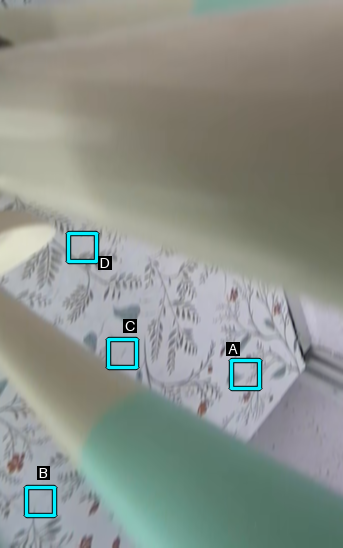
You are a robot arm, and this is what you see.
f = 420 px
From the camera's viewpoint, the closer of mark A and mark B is mark B.
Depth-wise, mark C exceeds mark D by 62 mm.
